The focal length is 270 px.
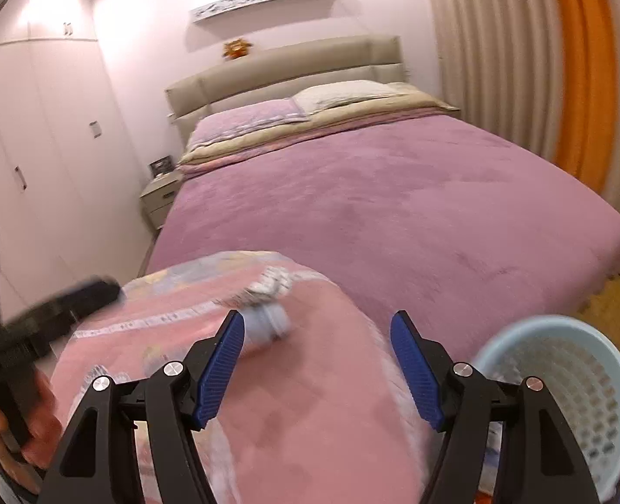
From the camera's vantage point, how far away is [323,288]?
31.1 cm

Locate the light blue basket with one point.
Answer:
(580,381)

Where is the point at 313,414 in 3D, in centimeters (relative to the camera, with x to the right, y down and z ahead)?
(0.2, 14.3, 20.5)

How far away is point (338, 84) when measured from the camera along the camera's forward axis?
4.948 feet

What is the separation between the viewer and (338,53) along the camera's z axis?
5.232 feet

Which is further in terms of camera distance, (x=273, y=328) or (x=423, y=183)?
(x=423, y=183)

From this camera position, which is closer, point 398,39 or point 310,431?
point 310,431

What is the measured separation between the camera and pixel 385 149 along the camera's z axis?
107.7 cm

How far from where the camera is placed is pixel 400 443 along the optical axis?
6.60 inches

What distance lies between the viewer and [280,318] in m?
0.260

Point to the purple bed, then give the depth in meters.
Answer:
(385, 203), 0.757 meters

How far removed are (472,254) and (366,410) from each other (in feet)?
1.589

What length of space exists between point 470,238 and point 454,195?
0.694ft

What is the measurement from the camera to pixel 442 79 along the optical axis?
186.3 centimetres

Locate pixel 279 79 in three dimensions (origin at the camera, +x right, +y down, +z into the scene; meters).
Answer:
(-0.230, -1.242, 1.635)

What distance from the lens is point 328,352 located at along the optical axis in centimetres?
24.8

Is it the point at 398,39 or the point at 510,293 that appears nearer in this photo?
the point at 510,293

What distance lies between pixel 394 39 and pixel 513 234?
1.966m

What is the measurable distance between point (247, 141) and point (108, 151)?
1127 millimetres
